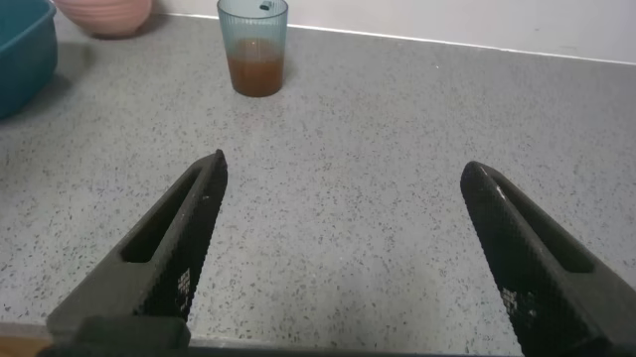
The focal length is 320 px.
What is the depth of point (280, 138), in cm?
38.7
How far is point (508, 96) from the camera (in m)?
0.499
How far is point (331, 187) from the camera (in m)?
0.339
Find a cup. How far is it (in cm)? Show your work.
Pixel: (252, 45)
Opposite edges: (225, 48), (284, 48)
Span in the image = 284 - 225 = 59 px
Physical span ~ 7.3 cm
Distance = focal length * physical span / span in the image = 320 * 7.3 / 59 = 39.6 cm
